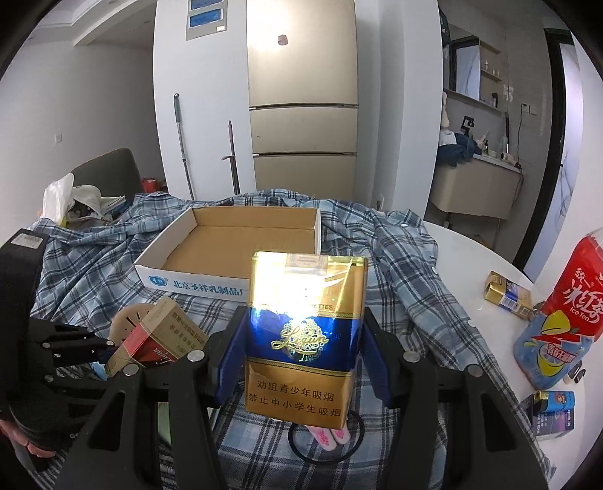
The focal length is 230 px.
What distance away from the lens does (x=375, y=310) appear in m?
0.248

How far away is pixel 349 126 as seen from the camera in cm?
97.6

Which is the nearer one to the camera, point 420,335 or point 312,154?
point 420,335

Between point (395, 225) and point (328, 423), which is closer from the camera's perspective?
point (328, 423)

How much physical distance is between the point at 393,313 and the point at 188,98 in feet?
6.092

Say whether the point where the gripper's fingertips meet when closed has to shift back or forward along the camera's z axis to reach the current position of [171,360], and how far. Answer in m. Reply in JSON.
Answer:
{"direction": "forward", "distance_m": 0.022}

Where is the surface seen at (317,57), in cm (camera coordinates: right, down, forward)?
(7.6, -89.1, 78.4)

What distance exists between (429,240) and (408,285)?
138 millimetres

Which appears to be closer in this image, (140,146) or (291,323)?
(291,323)

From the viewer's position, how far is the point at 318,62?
798 mm

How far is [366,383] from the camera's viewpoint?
0.561 ft

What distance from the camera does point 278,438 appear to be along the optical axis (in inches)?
5.38

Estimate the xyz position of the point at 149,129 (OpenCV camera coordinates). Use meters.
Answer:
(-2.175, -1.754, 2.455)

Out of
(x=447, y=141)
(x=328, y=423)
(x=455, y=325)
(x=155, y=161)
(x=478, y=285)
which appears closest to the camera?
(x=328, y=423)

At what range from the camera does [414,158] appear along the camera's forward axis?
1.102 m

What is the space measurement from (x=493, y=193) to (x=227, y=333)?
5.649 ft

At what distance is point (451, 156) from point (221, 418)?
4.717 ft

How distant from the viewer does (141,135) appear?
7.718 feet

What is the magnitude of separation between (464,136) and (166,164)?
216.6 centimetres

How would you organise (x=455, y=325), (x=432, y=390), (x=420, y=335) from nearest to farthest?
(x=432, y=390) < (x=420, y=335) < (x=455, y=325)

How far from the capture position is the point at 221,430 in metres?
0.138

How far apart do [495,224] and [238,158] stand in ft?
7.493

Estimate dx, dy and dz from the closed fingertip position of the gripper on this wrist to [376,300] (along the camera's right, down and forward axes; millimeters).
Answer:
(88, 20, 130)

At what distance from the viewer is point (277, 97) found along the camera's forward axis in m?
0.912

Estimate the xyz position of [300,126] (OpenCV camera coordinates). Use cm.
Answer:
(-0.1, -60.0, 99.4)

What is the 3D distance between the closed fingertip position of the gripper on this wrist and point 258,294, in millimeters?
36

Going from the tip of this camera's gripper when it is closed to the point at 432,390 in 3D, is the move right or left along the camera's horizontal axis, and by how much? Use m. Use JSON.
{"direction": "right", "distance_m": 0.039}
